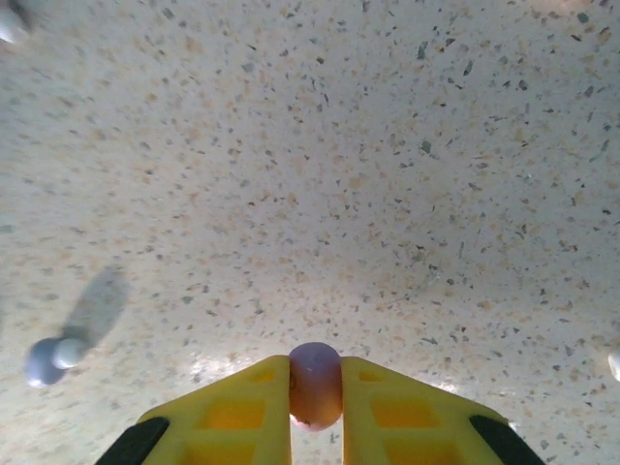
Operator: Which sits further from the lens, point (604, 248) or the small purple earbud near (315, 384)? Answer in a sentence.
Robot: Comparing the small purple earbud near (315, 384) with point (604, 248), the object at greater depth is point (604, 248).
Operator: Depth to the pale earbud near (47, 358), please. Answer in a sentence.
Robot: Along the camera's viewing axis, the pale earbud near (47, 358) is 16 cm out.
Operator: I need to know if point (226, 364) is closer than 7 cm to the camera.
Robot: no
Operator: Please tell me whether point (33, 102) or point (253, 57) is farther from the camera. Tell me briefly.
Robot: For point (33, 102) versus point (253, 57), the deeper object is point (33, 102).
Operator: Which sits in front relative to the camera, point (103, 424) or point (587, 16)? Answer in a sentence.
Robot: Of the two, point (103, 424) and point (587, 16), the one nearest the camera is point (587, 16).
